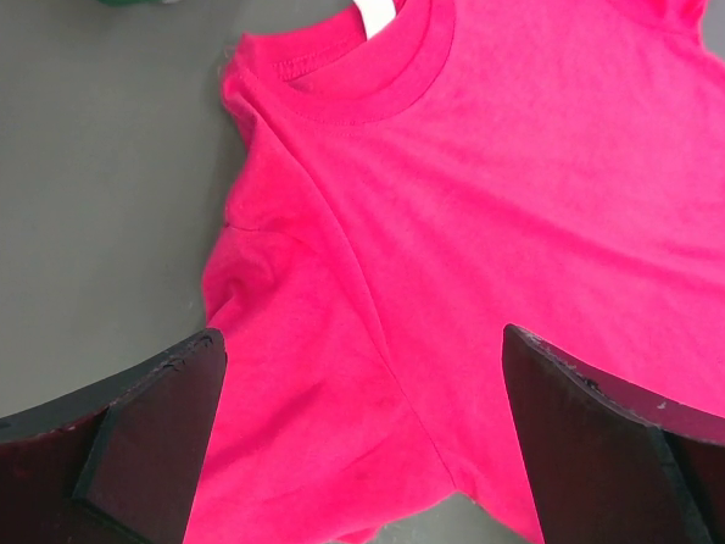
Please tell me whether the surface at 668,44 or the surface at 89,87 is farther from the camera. surface at 668,44
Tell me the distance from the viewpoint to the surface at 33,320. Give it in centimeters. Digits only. 22.9
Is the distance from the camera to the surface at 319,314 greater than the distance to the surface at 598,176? no
